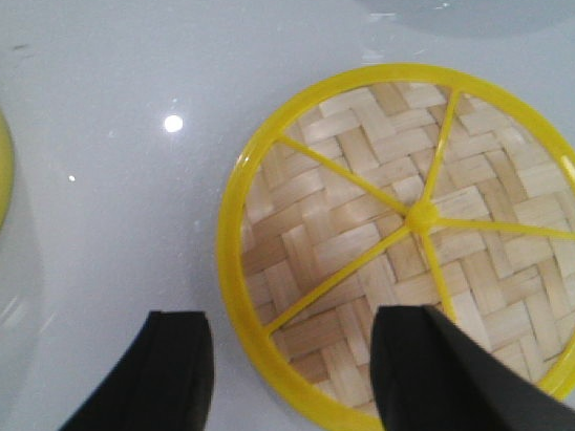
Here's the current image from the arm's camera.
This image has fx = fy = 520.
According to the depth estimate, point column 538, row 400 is 8 centimeters from the camera.
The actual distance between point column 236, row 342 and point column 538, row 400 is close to 23 centimeters.
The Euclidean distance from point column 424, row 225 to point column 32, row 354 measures 23 centimeters.
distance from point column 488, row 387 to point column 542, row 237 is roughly 23 centimeters
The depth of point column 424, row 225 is 26 centimeters.
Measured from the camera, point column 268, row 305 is 27 centimeters away.
